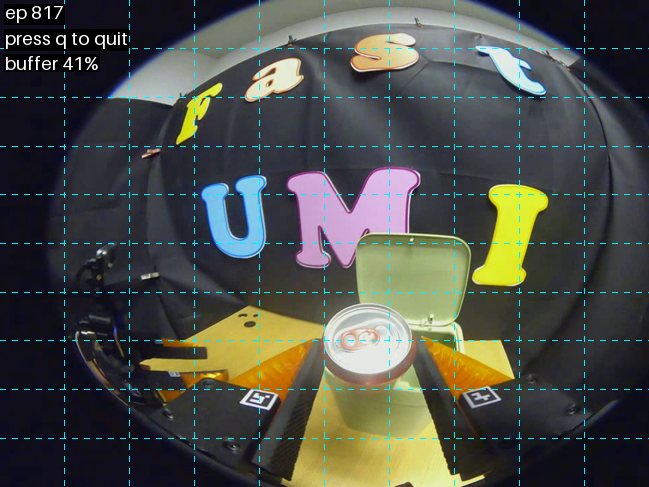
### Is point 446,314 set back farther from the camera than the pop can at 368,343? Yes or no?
Yes

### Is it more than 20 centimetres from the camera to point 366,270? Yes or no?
Yes

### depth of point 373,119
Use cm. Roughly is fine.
44

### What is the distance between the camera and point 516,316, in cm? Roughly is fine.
41

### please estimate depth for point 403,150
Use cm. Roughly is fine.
43

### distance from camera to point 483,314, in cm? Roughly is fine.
46

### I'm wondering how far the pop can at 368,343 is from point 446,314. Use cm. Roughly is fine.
30

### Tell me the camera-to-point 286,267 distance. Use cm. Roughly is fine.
69

